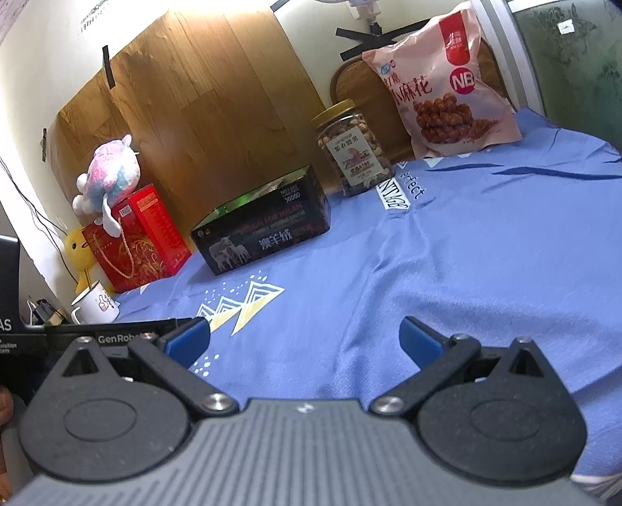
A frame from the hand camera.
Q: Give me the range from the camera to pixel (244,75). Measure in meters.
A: Approximately 0.486 meters.
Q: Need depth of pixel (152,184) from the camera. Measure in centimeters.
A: About 58.8 centimeters.
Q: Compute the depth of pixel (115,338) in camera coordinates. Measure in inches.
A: Roughly 5.0 inches from the viewpoint.
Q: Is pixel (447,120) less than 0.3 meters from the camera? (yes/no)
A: No.
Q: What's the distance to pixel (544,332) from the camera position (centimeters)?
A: Roughly 12.7 centimeters.
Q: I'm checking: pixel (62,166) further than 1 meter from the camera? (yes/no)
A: No.
